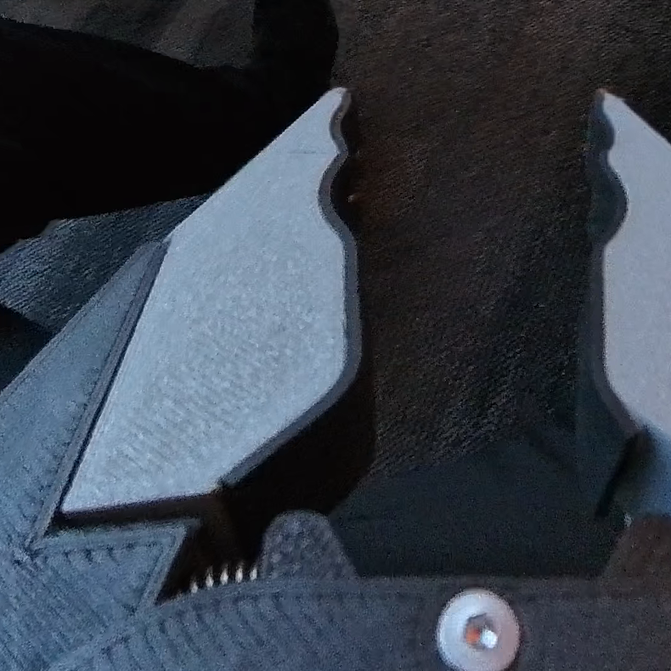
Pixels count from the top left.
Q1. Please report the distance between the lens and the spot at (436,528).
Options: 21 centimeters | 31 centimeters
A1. 31 centimeters

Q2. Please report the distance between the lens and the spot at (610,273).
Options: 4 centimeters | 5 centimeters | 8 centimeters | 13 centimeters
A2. 8 centimeters

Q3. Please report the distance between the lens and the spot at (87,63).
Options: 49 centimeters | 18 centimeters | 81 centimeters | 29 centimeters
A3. 49 centimeters

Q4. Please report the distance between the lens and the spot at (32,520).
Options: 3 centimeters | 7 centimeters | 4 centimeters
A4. 7 centimeters

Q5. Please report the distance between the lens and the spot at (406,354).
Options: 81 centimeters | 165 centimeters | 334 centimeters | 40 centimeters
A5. 81 centimeters

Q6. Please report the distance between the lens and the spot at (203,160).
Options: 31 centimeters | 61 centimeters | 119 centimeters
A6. 61 centimeters

